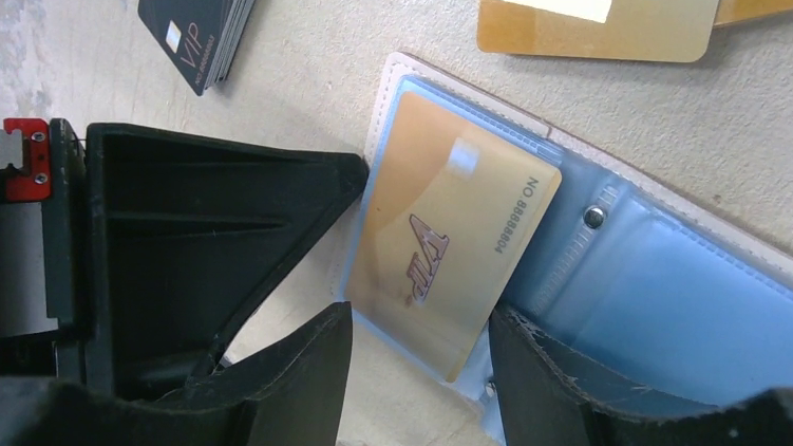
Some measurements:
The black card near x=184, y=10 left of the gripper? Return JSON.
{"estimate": true}
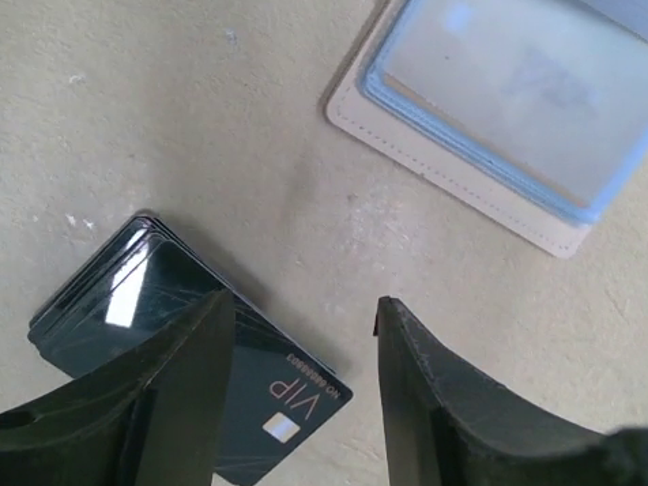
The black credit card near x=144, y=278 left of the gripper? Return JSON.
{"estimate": true}
